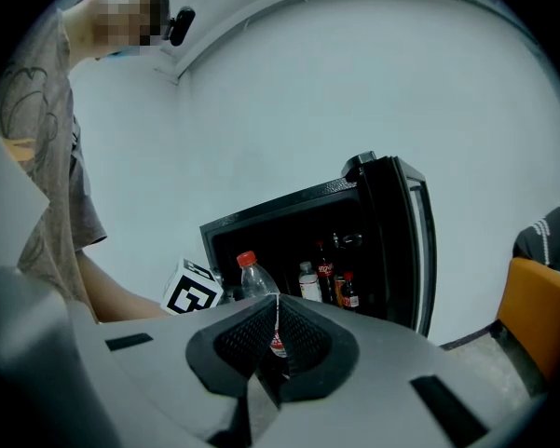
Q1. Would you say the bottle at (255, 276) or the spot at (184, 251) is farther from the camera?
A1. The more distant is the spot at (184, 251).

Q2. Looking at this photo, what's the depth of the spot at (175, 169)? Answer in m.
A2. I'd say 0.853 m.

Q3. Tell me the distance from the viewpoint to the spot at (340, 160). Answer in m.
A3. 0.551 m.

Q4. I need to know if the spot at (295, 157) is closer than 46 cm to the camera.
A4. No.

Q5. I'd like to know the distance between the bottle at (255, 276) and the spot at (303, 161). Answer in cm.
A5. Approximately 55.2 cm.

